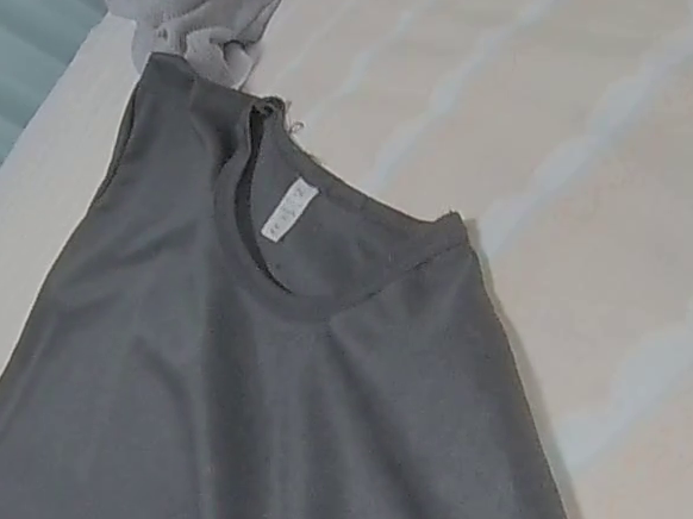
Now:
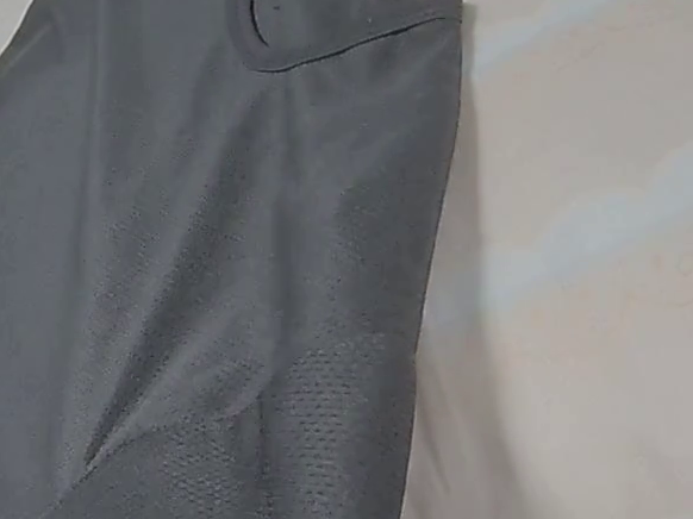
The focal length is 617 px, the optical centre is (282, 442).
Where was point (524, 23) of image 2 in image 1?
[678, 335]
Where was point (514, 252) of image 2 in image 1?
out of view
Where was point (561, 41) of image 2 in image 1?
out of view
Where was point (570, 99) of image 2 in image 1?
out of view
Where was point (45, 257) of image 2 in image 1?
out of view
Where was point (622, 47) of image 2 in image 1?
out of view
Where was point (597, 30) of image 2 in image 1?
out of view
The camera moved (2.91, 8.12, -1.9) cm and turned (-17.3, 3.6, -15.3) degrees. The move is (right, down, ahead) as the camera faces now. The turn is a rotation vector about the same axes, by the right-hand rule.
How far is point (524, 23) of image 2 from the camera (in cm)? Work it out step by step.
In image 1: (678, 335)
Lens distortion: too large to triangulate
Depth by eye ≈ 15.2 cm
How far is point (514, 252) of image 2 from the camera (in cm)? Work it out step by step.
In image 1: out of view, so can't triangulate
Depth by eye ≈ 13.5 cm
